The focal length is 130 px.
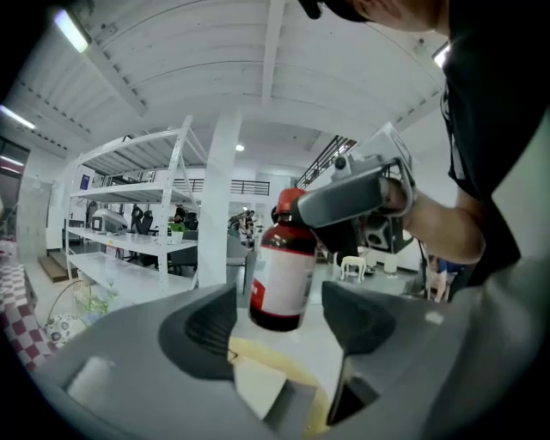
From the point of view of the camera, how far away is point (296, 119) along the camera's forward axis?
1.454 metres

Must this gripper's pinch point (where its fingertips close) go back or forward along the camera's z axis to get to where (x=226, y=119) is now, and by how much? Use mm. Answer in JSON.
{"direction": "forward", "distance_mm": 1115}

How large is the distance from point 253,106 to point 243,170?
5850 mm

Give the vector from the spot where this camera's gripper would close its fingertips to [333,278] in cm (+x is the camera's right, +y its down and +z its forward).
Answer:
(105.3, 108.7, 215.3)

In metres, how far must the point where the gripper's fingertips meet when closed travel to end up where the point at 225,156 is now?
1.427

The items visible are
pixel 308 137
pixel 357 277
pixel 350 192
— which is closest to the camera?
pixel 350 192

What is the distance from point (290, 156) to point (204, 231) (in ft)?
22.627

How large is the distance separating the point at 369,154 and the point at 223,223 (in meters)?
1.298

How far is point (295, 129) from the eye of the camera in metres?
5.186

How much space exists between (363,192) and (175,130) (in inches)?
47.25

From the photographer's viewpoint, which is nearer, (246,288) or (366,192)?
(366,192)

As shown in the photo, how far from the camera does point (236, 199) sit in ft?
21.194

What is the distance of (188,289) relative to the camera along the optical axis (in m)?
0.957

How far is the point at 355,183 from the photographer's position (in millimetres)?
81

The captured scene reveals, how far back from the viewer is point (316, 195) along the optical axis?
0.264 ft

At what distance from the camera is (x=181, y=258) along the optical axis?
1.260 meters

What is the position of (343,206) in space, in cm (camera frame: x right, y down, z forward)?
(4.3, -0.9, 8.0)

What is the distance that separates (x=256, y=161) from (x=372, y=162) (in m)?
7.544

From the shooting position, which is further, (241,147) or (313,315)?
(241,147)

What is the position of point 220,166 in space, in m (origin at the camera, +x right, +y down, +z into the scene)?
(-0.588, -0.541, 1.189)

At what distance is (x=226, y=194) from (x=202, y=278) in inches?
33.87

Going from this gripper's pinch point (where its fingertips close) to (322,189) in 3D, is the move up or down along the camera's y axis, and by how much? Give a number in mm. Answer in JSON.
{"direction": "up", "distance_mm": 73}

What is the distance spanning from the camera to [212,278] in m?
1.102

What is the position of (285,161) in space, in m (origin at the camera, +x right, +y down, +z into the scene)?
(0.392, -3.281, 6.860)

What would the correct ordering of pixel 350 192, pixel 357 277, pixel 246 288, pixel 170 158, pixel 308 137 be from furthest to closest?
1. pixel 308 137
2. pixel 357 277
3. pixel 246 288
4. pixel 170 158
5. pixel 350 192

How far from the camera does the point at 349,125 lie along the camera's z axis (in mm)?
1556
